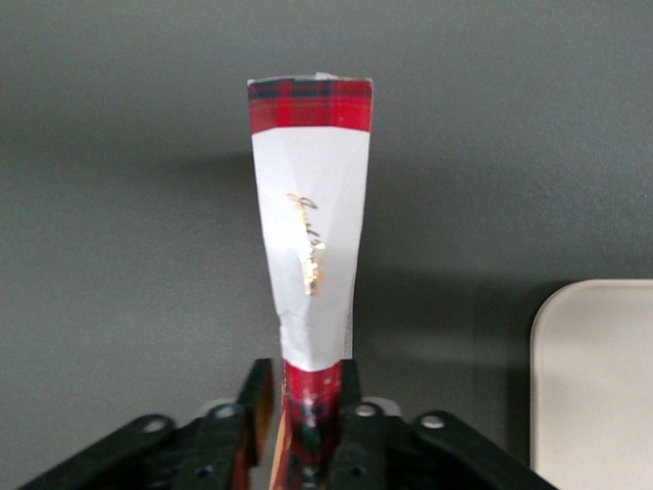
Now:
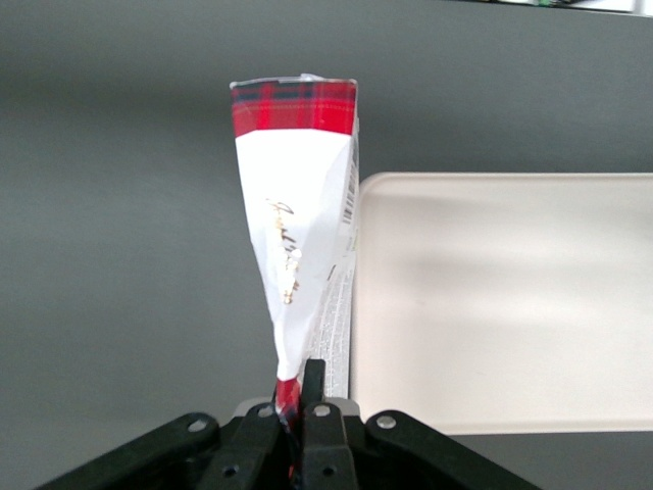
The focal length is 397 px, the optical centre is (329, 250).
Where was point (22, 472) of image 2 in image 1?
out of view
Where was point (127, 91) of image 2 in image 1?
[147, 139]
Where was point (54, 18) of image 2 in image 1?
[41, 29]
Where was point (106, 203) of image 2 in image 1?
[102, 321]
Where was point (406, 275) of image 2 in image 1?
[619, 454]
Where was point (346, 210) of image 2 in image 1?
moved
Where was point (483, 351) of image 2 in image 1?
out of view
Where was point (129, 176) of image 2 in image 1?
[142, 276]
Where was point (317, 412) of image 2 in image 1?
on the gripper
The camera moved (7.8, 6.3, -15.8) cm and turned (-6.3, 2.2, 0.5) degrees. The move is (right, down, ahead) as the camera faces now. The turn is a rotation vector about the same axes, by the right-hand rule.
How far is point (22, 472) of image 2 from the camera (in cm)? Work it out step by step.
Same point in image 1: out of view, so can't triangulate
Estimated depth ≈ 41.5 cm
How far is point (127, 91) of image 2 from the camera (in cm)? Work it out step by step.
Same point in image 1: (147, 139)
Lens distortion: small
Corrected for the turn = (147, 139) rotated by (6.3, -2.2, -0.5) degrees = (120, 89)
Shift in x = 120 − 127 = -7 px, too small to triangulate
Estimated depth ≈ 37.4 cm
